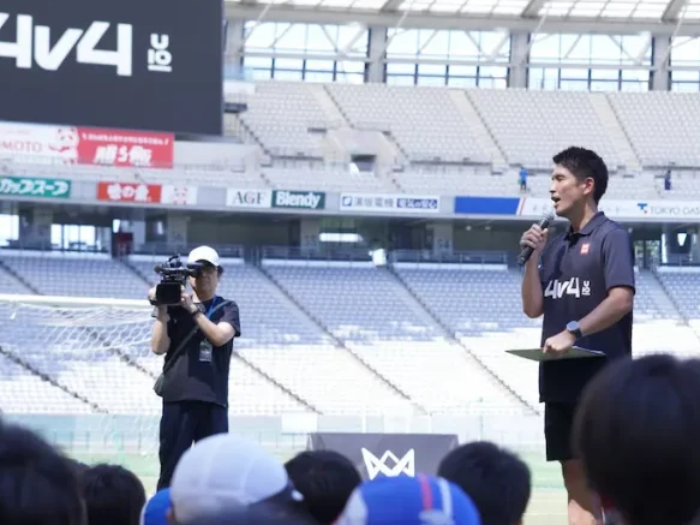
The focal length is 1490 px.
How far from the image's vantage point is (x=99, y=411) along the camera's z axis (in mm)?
35868

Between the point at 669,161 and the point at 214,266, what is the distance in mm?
41462

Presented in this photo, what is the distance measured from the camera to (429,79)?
162 ft

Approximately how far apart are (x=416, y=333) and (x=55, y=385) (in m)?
11.2

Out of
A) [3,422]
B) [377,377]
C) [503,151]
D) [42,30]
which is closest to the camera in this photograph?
[3,422]

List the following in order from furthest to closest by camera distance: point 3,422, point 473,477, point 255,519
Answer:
point 473,477, point 3,422, point 255,519

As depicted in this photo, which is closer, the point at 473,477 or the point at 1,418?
the point at 1,418

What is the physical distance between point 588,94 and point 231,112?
495 inches

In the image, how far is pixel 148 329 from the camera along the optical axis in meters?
30.7

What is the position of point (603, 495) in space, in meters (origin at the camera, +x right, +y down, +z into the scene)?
(0.45, 0.42, 2.66)

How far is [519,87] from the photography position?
4943 cm

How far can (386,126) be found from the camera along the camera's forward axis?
4712cm

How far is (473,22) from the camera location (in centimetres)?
4745

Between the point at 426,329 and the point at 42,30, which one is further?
the point at 426,329

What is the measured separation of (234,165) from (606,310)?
3624 centimetres

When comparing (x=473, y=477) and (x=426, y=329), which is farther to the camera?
(x=426, y=329)

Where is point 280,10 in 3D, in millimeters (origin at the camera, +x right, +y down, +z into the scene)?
(-2128, -7708, 45696)

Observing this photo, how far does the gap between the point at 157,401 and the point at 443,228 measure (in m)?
14.4

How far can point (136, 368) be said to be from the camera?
123 ft

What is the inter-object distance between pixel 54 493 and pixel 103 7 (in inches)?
1282

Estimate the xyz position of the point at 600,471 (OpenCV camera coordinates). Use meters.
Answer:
(0.44, 0.36, 2.60)

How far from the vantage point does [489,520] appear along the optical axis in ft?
14.6

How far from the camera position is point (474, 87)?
49441mm
